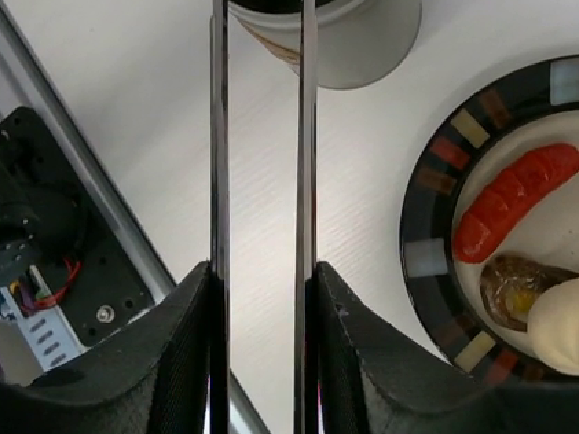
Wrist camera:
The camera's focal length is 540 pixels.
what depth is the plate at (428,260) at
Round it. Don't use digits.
thirty-five centimetres
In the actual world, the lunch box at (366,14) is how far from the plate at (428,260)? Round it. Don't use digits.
sixteen centimetres
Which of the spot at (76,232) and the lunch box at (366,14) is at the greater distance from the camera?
the spot at (76,232)
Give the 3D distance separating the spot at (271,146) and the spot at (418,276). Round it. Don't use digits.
fourteen centimetres
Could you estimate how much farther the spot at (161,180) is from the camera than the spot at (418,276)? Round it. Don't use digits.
seven centimetres
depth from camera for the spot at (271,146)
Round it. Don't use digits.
thirty-nine centimetres
